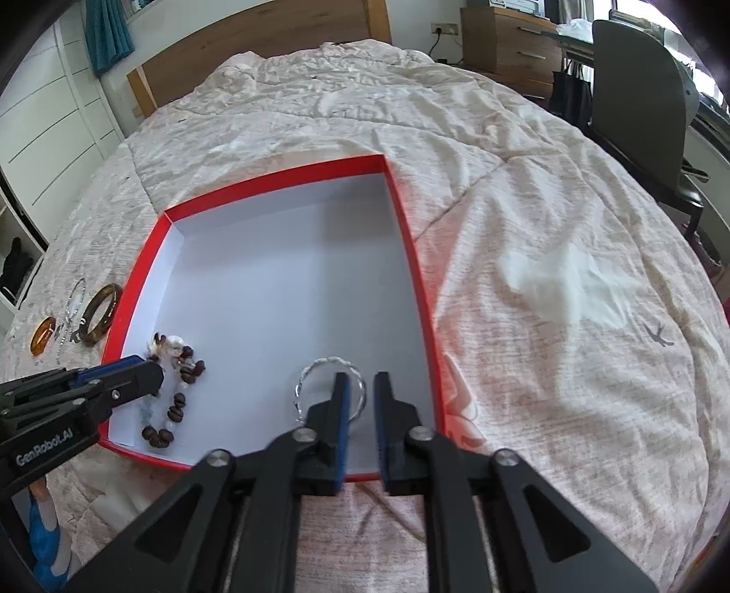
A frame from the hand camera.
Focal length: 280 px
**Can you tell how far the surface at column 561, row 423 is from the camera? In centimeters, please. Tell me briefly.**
Roughly 10.1 centimetres from the viewpoint.

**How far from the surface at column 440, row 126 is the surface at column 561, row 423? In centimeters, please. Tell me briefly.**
Around 33.6 centimetres.

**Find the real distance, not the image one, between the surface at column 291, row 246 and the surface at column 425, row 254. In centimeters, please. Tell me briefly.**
Somewhere around 9.8 centimetres.

